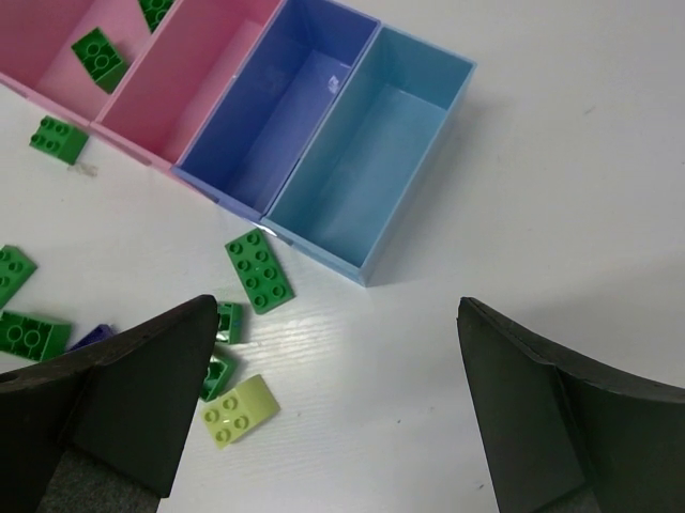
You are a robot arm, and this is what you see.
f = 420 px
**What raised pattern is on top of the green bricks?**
They have rows of round studs on top.

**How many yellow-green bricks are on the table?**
Just one

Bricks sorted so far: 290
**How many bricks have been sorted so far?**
So far, 290 bricks have been sorted.

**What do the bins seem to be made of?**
The bins seem to be made of plastic.

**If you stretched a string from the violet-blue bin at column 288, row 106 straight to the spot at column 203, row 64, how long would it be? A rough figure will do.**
84mm

